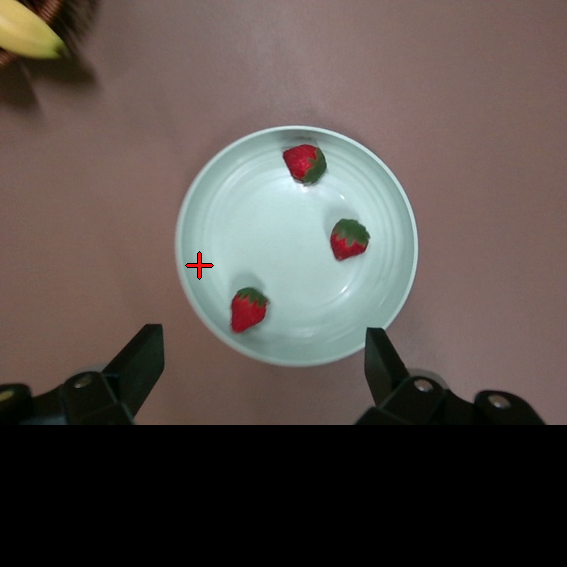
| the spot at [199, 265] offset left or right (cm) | 7 left |
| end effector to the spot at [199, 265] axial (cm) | 14 |
